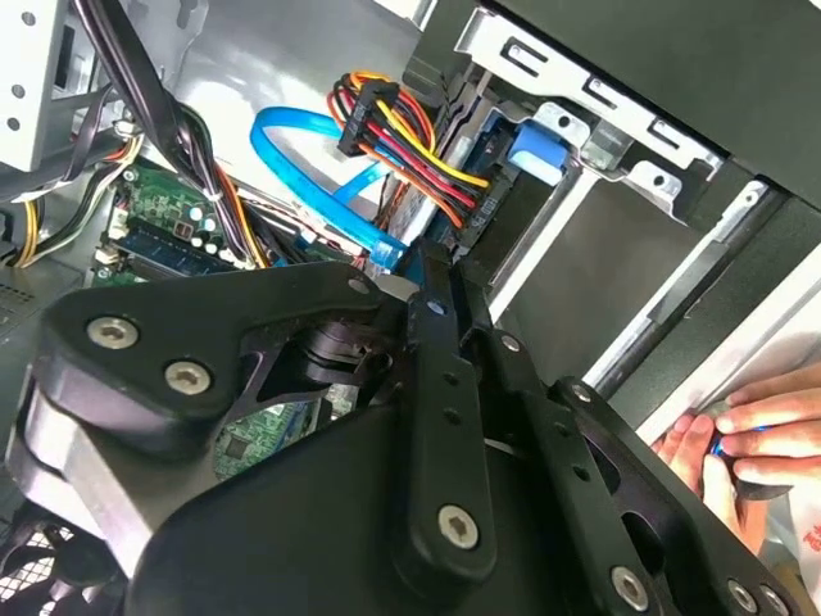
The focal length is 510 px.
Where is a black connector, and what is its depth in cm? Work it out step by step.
Pixel: (375, 90)
Edges: (351, 156), (384, 81)
Span in pixels = sqrt((384 - 351)**2 + (156 - 81)**2) = 82 px
Physical span ~ 2.5 cm
Depth = focal length * physical span / span in pixels = 510 * 2.5 / 82 = 15.5 cm
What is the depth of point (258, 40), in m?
0.278
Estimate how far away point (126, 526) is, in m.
0.061
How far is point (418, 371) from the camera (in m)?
0.089
